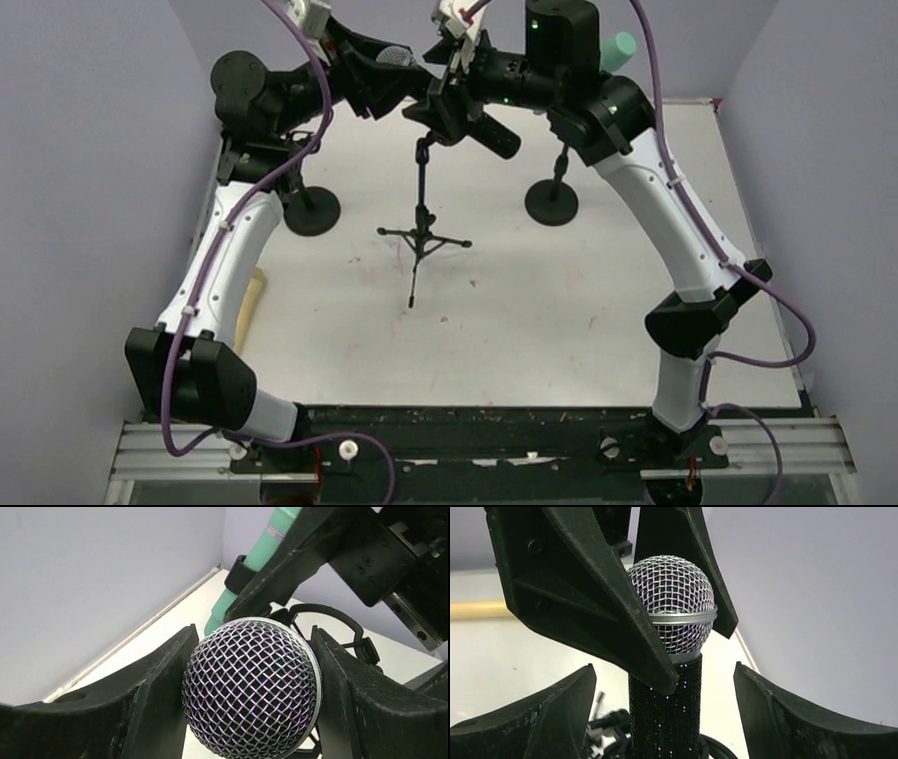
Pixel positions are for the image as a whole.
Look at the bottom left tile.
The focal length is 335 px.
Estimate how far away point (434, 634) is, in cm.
18.0
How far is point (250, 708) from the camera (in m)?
0.10
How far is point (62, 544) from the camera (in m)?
0.51
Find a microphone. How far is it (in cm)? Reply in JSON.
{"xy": [250, 688], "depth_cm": 9.9}
